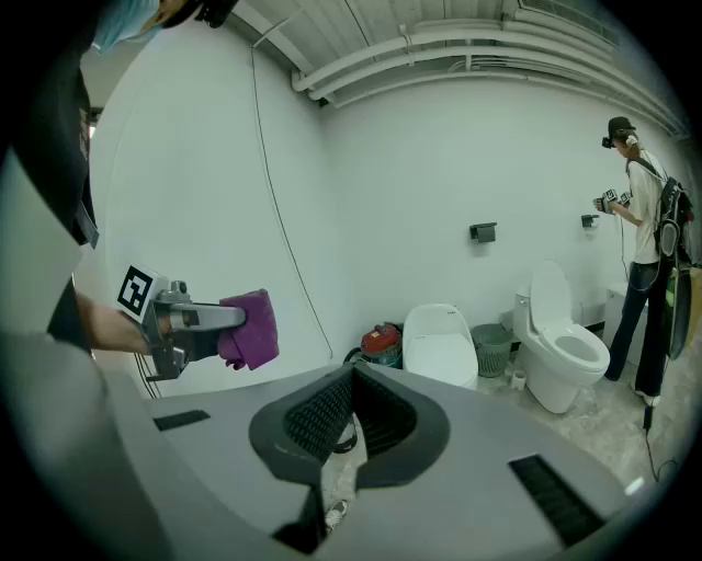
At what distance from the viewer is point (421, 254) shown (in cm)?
125.7

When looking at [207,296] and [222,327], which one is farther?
[207,296]

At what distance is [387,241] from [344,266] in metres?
0.42

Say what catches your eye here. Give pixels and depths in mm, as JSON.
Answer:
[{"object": "purple cloth", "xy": [251, 328], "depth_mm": 207}]

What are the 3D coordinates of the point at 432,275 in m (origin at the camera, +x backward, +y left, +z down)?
(-1.252, -0.630, -0.024)

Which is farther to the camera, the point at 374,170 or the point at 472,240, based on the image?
the point at 374,170

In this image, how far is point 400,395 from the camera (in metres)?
0.07

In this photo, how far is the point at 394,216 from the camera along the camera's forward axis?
1277mm

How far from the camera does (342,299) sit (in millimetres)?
1324

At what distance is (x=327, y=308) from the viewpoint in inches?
43.94

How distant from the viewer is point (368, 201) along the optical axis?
4.359 ft

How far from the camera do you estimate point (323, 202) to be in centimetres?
121.6

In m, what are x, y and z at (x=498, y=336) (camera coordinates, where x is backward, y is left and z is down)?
(-1.015, -1.133, 0.459)

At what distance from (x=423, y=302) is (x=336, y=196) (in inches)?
48.01

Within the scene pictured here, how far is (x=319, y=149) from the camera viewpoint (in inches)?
48.62

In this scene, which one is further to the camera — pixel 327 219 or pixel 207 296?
pixel 327 219

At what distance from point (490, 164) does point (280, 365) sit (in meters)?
1.91

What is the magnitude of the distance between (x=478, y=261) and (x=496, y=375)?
0.87 meters
